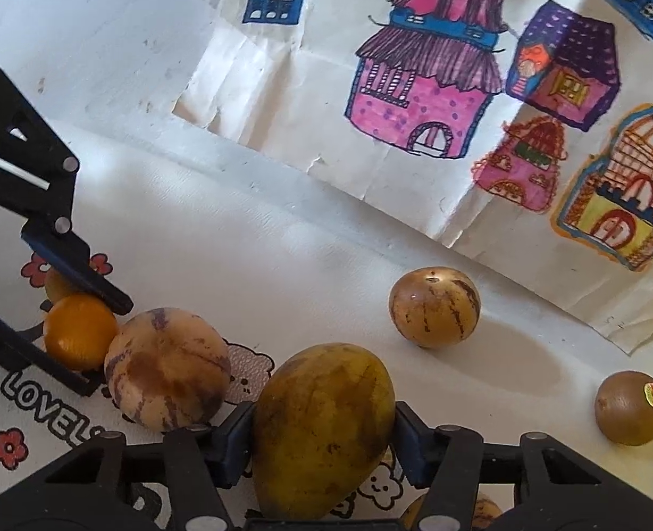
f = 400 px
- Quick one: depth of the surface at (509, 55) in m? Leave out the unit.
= 0.168
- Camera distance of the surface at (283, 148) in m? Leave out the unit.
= 0.234
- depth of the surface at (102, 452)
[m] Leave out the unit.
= 0.071
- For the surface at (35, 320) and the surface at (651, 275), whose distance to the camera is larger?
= surface at (651, 275)
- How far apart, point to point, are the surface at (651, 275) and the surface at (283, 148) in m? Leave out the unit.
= 0.251
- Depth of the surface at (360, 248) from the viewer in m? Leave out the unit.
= 0.263
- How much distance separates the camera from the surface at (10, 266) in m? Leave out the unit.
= 0.176
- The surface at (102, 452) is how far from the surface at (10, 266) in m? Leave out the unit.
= 0.173
